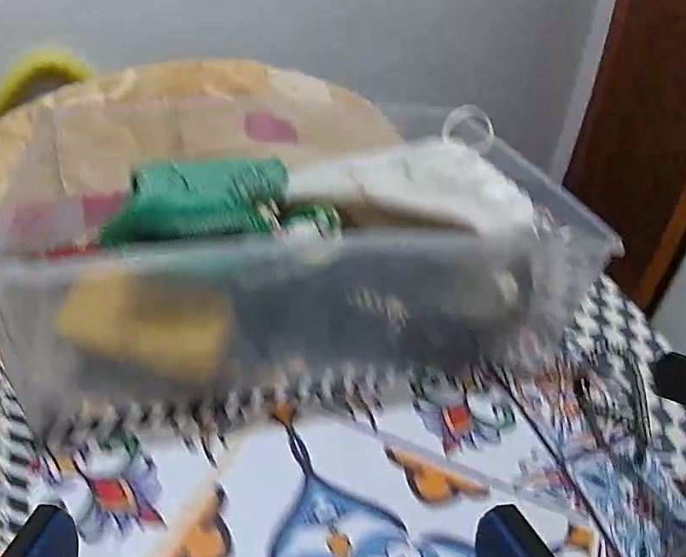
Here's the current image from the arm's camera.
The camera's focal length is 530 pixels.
Depth of the spot at pixel (254, 554) from the viewer?
a. 0.152 meters
b. 0.448 meters
c. 0.088 meters
d. 0.261 meters
Answer:
a. 0.152 meters
camera to the spot at pixel (81, 43) distance pls
a. 2.017 meters
b. 0.813 meters
c. 1.281 meters
d. 0.516 meters
Answer:
c. 1.281 meters
camera to the spot at pixel (589, 160) longer than camera to the spot at pixel (153, 69)?
a. Yes
b. No
Answer:
a. Yes
What's the camera depth reading for the spot at pixel (110, 399)?
a. 0.371 meters
b. 0.178 meters
c. 0.534 meters
d. 0.257 meters
Answer:
b. 0.178 meters
distance camera the spot at pixel (218, 297)
a. 0.093 meters
b. 0.053 meters
c. 0.165 meters
Answer:
c. 0.165 meters
What depth does the camera see the spot at pixel (222, 217) at?
a. 0.134 meters
b. 0.095 meters
c. 0.190 meters
Answer:
c. 0.190 meters
Could you work out the distance between the spot at pixel (218, 297) and the spot at pixel (222, 217)?
a. 0.074 meters
b. 0.283 meters
c. 0.038 meters
d. 0.145 meters
Answer:
c. 0.038 meters
